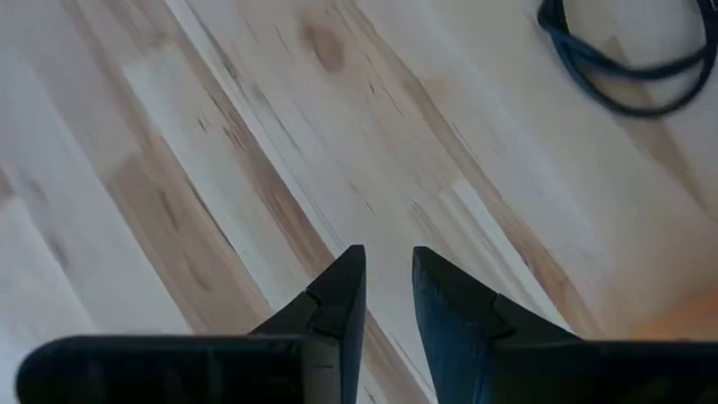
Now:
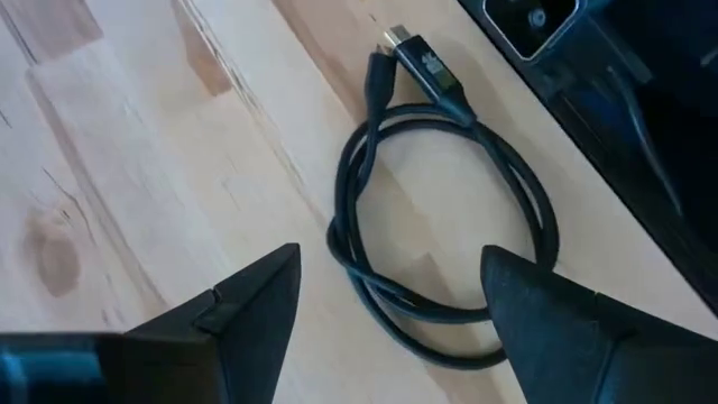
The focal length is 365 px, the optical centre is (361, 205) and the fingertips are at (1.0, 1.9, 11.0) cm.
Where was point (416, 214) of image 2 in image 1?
[604, 10]
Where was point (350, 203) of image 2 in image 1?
out of view
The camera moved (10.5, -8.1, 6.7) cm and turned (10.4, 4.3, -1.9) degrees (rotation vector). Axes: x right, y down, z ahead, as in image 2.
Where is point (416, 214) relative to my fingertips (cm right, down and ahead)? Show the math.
Match in image 1: (604, 10)
Lens distortion: small
With the camera's turn undone = (604, 10) rotated by (-10.4, -4.3, 1.9) degrees = (556, 101)
Parallax in x = 556 - 416 = 140 px
Pixels from centre = 556 - 361 = 195 px
Depth = (focal length * move right - pixels from centre * move ahead) / parallax = (365 * 10.5 - 195 * 6.7) / 140 = (3832.5 - 1306.5) / 140 = 2526 / 140 = 18.0 cm
Right of the camera = (x - centre x) * depth / focal length = (416 - 361) * 18.0 / 365 = 2.7 cm
Down from the camera = (y - centre y) * depth / focal length = (214 - 205) * 18.0 / 365 = 0.4 cm
From the fingertips = (right, down, depth) - fingertips = (2.7, 0.4, 18.0) - (1.0, 1.9, 11.0) = (1.7, -1.5, 7.0) cm
If I closed now, would that point be between the fingertips? no
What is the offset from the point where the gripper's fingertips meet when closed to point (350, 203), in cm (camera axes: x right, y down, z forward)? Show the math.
Match in image 1: out of view, so can't triangulate
Depth by eye ≈ 17.0 cm
Right of the camera = (x - centre x) * depth / focal length = (350 - 361) * 17.0 / 365 = -0.5 cm
Down from the camera = (y - centre y) * depth / focal length = (203 - 205) * 17.0 / 365 = -0.1 cm
From the fingertips = (right, down, depth) - fingertips = (-0.5, -0.1, 17.0) - (1.0, 1.9, 11.0) = (-1.5, -2.0, 6.0) cm
If I closed now, would that point be between the fingertips? no
